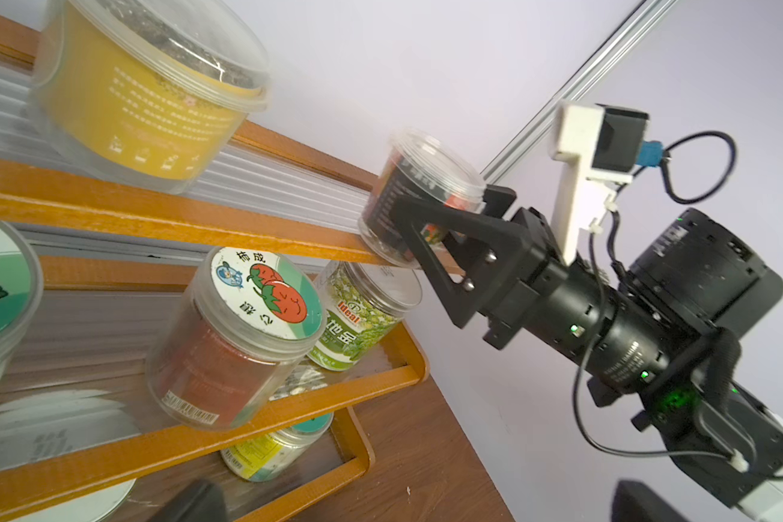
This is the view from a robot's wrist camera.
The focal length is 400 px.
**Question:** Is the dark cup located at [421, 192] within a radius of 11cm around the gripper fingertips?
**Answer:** nope

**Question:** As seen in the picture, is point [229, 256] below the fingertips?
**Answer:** nope

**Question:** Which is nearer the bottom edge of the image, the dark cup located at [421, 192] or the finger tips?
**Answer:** the finger tips

